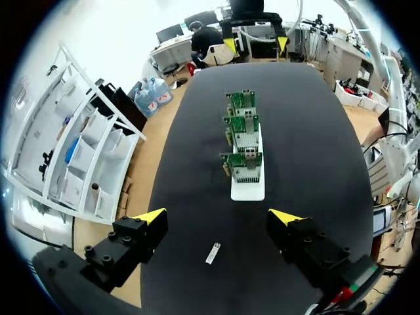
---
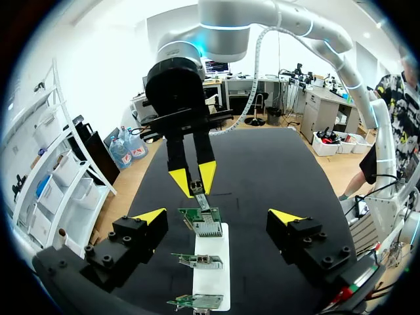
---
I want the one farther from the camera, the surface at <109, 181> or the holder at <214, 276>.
the surface at <109, 181>
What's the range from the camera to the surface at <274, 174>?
around 42.9 cm
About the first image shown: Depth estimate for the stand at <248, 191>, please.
around 31.6 cm
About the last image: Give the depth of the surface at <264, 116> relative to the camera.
around 242.9 cm
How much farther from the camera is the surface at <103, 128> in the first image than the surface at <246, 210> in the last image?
68.7 cm
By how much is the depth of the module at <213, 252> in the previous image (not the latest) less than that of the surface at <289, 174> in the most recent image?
15.6 cm
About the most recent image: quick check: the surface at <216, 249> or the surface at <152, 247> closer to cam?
the surface at <152, 247>
